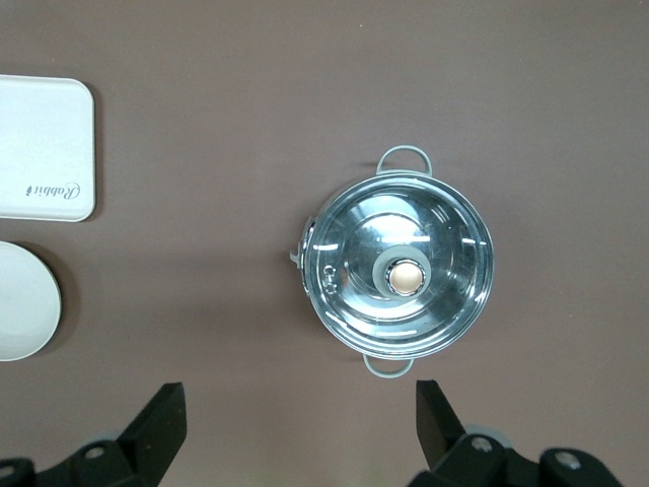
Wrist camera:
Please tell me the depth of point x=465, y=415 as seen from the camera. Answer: 65.6 cm
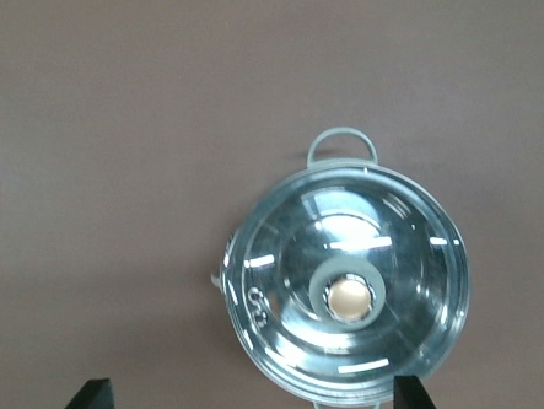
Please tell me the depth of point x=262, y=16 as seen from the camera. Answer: 59.3 cm
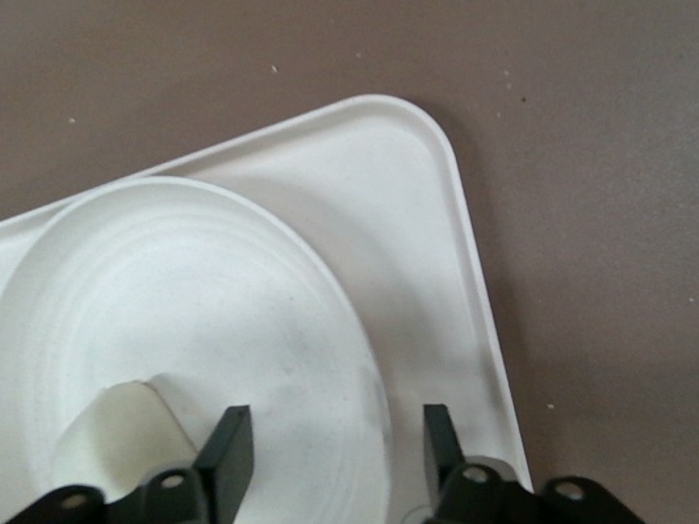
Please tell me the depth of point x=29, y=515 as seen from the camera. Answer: 10.6 cm
